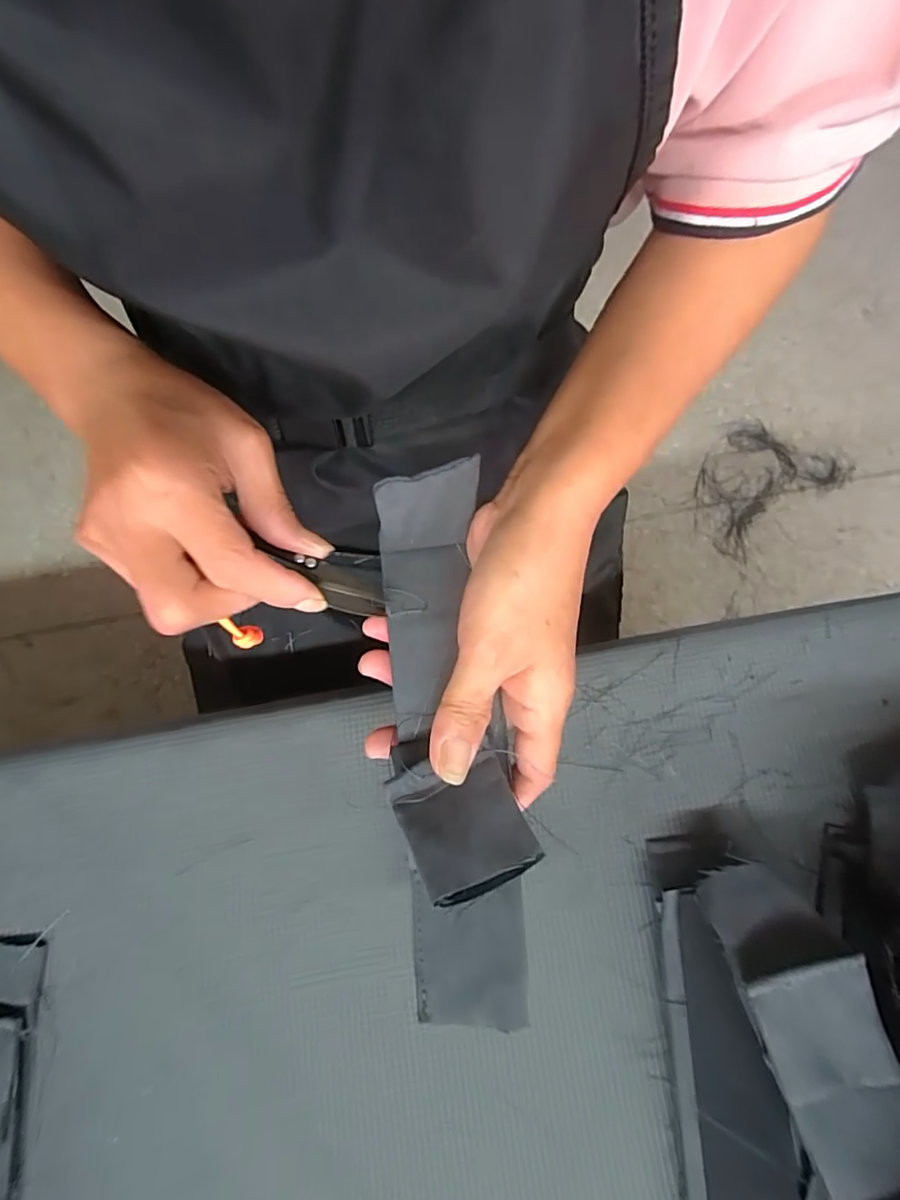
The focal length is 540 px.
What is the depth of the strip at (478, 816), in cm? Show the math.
Opposite edges: (417, 475), (496, 1028)
Actual size ≈ 21.6 cm
Apparent size = √((496 − 417)² + (1028 − 475)²) = 559 px
Depth = focal length × actual size / apparent size = 540 × 21.6 / 559 = 20.9 cm
